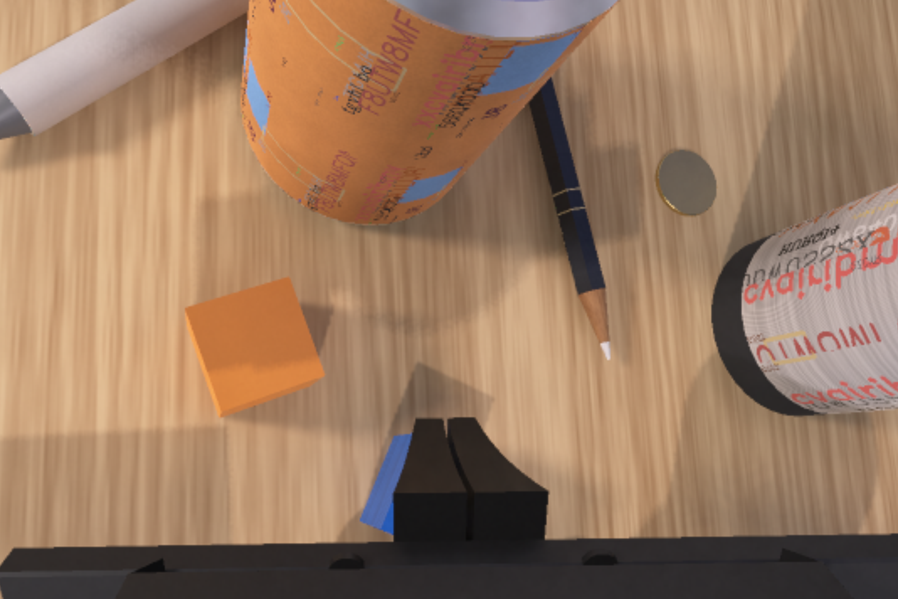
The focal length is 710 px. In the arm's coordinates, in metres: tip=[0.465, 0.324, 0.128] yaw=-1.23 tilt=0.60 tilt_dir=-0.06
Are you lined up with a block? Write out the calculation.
Block: at (253, 345)
Where the gripper would land if lowered straight down: (373, 443)
Offset right in the picture: about -0.037 m
Offset up in the picture: about 0.025 m
Picture right, in the arm's axes = (cos(yaw), sin(yaw)) = (cos(-1.23), sin(-1.23)) = (0.334, -0.942)
Picture up, in the arm's axes = (-sin(yaw), cos(yaw)) = (0.942, 0.334)
Move = offset right * picture right + offset up * picture up = -0.037 * (0.334, -0.942) + 0.025 * (0.942, 0.334) = (0.011, 0.043) m
Goal = tip + move = (0.465, 0.324) + (0.011, 0.043) = (0.476, 0.367) m
Distance to move = sqrt(0.011^2 + 0.043^2) = 0.044 m
Lined up (within 0.02 m)? 0.044 >= 0.02, so no
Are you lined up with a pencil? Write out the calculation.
Pencil: at (570, 211)
Where the gripper would land if lowered straight down: (373, 443)
Offset right in the picture: about 0.066 m
Offset up in the picture: about 0.074 m
Picture right, in the arm's axes = (cos(yaw), sin(yaw)) = (cos(-1.23), sin(-1.23)) = (0.334, -0.942)
Picture up, in the arm's axes = (-sin(yaw), cos(yaw)) = (0.942, 0.334)
Move = offset right * picture right + offset up * picture up = 0.066 * (0.334, -0.942) + 0.074 * (0.942, 0.334) = (0.092, -0.037) m
Goal = tip + move = (0.465, 0.324) + (0.092, -0.037) = (0.557, 0.287) m
Distance to move = sqrt(0.092^2 + (-0.037)^2) = 0.099 m
Lined up (within 0.02 m)? 0.099 >= 0.02, so no
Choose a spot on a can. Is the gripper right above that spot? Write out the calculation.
Can: at (407, 59)
Where the gripper would land if lowered straight down: (373, 443)
Offset right in the picture: about -0.014 m, after correcting for the viewing angle (in raw pixels, the point is right of the landing spot)
Offset up in the picture: about 0.069 m
Picture right, in the arm's axes = (cos(yaw), sin(yaw)) = (cos(-1.23), sin(-1.23)) = (0.334, -0.942)
Picture up, in the arm's axes = (-sin(yaw), cos(yaw)) = (0.942, 0.334)
Move = offset right * picture right + offset up * picture up = -0.014 * (0.334, -0.942) + 0.069 * (0.942, 0.334) = (0.060, 0.036) m
Goal = tip + move = (0.465, 0.324) + (0.060, 0.036) = (0.525, 0.360) m
Distance to move = sqrt(0.060^2 + 0.036^2) = 0.070 m
Lined up (within 0.02 m)? 0.070 >= 0.02, so no
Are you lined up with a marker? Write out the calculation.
Marker: at (110, 51)
Where the gripper would land if lowered straight down: (373, 443)
Offset right in the picture: about -0.076 m
Offset up in the picture: about 0.106 m
Picture right, in the arm's axes = (cos(yaw), sin(yaw)) = (cos(-1.23), sin(-1.23)) = (0.334, -0.942)
Picture up, in the arm's axes = (-sin(yaw), cos(yaw)) = (0.942, 0.334)
Move = offset right * picture right + offset up * picture up = -0.076 * (0.334, -0.942) + 0.106 * (0.942, 0.334) = (0.074, 0.107) m
Goal = tip + move = (0.465, 0.324) + (0.074, 0.107) = (0.539, 0.431) m
Distance to move = sqrt(0.074^2 + 0.107^2) = 0.130 m
Lined up (within 0.02 m)? 0.130 >= 0.02, so no
